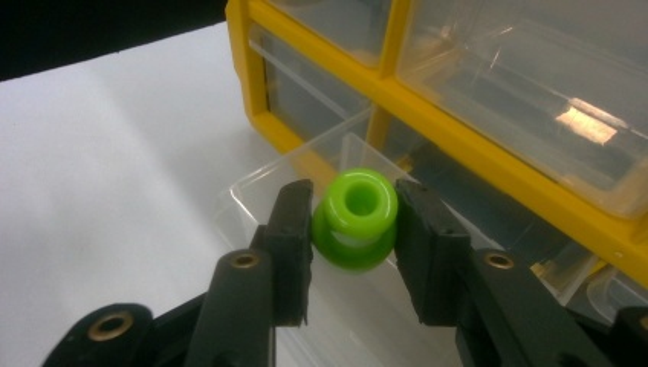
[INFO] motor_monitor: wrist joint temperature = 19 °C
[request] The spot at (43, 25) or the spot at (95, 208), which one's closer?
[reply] the spot at (95, 208)
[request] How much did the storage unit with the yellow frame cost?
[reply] I can't tell its price from the photo.
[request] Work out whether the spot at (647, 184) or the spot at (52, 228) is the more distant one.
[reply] the spot at (52, 228)
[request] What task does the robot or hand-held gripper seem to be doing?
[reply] It seems to be putting a small green object into a clear plastic drawer or taking it out.
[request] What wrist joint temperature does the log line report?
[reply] The log line reports a wrist joint temperature of 19 °C.
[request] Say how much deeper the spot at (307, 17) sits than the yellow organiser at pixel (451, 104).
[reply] about 0.05 metres
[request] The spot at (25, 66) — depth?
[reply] about 0.36 metres
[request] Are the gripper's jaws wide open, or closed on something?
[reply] The jaws are closed on an object held between them.
